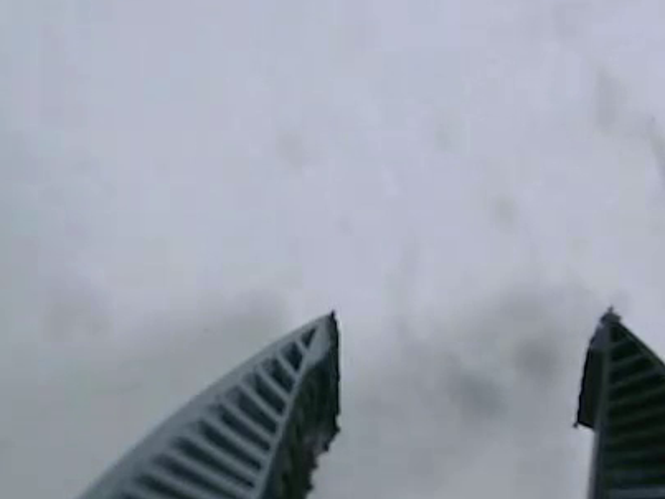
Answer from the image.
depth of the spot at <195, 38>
I'd say 15.2cm.
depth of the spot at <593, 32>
I'd say 13.7cm.
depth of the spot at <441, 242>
I'd say 14.0cm.
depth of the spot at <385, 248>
I'd say 14.2cm.
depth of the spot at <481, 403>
I'd say 13.7cm.
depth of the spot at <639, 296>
I'd say 13.2cm.
